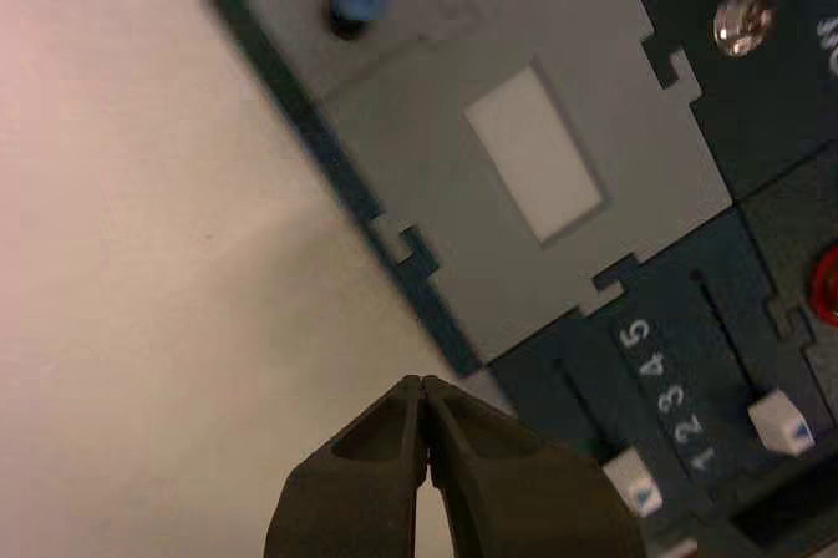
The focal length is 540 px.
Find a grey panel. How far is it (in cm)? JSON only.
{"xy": [458, 212], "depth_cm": 17.7}
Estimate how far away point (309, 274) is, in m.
0.262
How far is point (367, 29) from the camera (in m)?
0.162
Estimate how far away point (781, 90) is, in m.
0.176
